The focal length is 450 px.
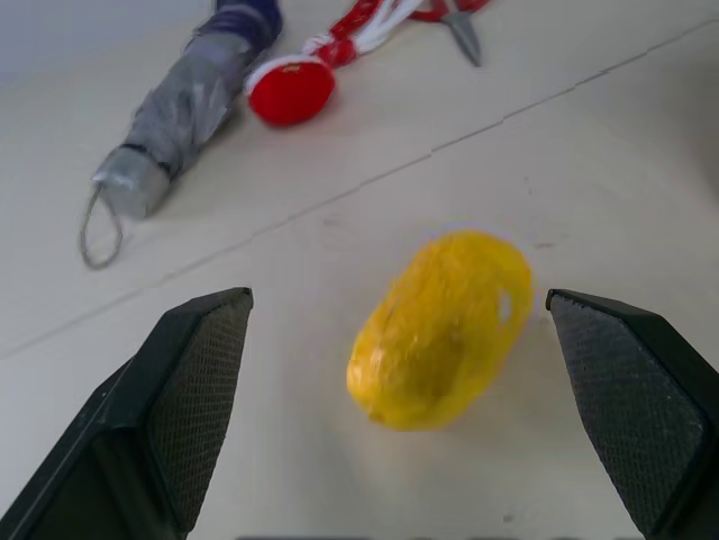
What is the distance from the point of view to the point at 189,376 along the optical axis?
7.0 centimetres

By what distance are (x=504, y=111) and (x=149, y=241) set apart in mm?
216

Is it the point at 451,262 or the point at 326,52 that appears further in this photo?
the point at 326,52

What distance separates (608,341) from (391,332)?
6.8cm

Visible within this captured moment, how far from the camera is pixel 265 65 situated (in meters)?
0.284

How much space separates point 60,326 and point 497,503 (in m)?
0.219

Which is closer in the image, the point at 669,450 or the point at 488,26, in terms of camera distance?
the point at 669,450

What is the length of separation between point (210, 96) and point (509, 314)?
0.862ft

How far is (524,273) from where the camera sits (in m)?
0.148

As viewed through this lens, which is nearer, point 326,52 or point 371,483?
point 371,483

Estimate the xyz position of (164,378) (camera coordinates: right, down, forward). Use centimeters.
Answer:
(-2.8, 1.6, 6.4)

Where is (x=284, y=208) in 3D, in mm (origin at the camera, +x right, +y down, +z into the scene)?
(-41, -35, 247)

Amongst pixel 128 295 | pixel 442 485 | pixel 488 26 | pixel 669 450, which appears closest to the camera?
pixel 669 450

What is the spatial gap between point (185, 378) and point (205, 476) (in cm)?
2.0

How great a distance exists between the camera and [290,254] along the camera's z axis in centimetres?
22.1

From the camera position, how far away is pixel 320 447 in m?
0.149

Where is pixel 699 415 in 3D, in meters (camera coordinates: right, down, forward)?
(0.046, 0.019, 0.059)

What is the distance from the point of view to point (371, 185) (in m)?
0.242

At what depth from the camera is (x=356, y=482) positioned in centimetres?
14.1

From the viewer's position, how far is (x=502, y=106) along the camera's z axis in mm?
258

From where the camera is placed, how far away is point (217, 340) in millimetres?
83

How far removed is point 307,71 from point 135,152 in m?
0.116

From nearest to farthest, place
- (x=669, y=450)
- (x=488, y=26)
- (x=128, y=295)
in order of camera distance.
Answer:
(x=669, y=450) → (x=128, y=295) → (x=488, y=26)
